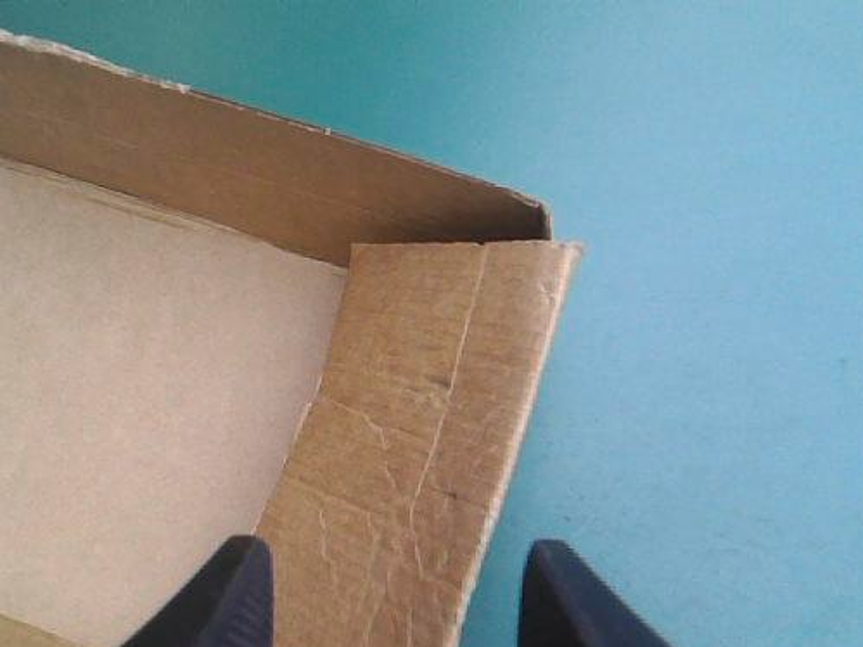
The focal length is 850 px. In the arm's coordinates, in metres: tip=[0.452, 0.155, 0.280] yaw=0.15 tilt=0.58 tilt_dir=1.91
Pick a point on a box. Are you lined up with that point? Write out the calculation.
Box: pixel (154, 319)
Going straight down, the gripper lands at: (434, 579)
Gap right in the image ≈ -0.119 m
Gap up in the image ≈ 0.096 m
Image right, in the arm's axes = (cos(yaw), sin(yaw)) = (cos(0.15), sin(0.15)) = (0.989, 0.149)
Image up, in the arm's axes = (-sin(yaw), cos(yaw)) = (-0.149, 0.989)
Move = gap right · image right + gap up · image up = -0.119 · (0.989, 0.149) + 0.096 · (-0.149, 0.989) = (-0.132, 0.077) m
Target = tip + move = (0.452, 0.155) + (-0.132, 0.077) = (0.320, 0.232) m
Length of the move = √((-0.132)² + 0.077²) = 0.153 m
Lined up (within 0.02 m)? 0.153 ≥ 0.02, so no
